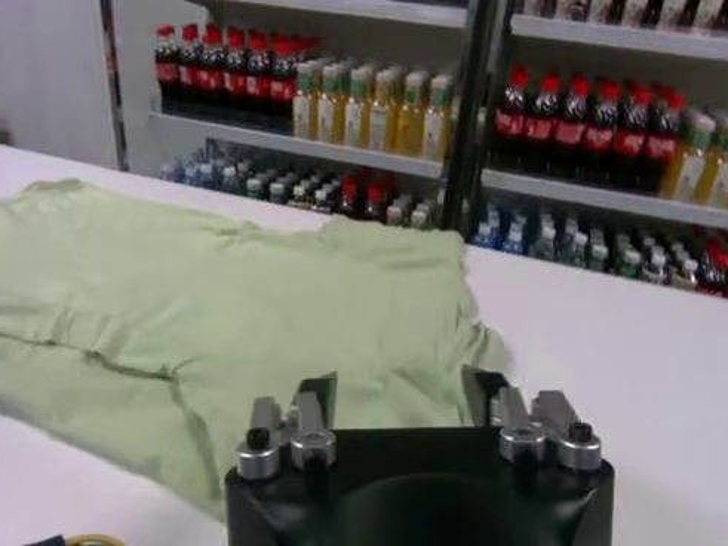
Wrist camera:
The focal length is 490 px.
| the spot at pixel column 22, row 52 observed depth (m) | 2.25 |
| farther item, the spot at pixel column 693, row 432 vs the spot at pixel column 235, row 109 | spot at pixel column 235, row 109 |
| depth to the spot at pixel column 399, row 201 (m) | 1.41 |
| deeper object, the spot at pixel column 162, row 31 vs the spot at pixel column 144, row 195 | spot at pixel column 162, row 31 |
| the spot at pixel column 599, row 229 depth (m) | 1.35 |
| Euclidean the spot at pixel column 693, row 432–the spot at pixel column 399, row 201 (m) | 1.13 |
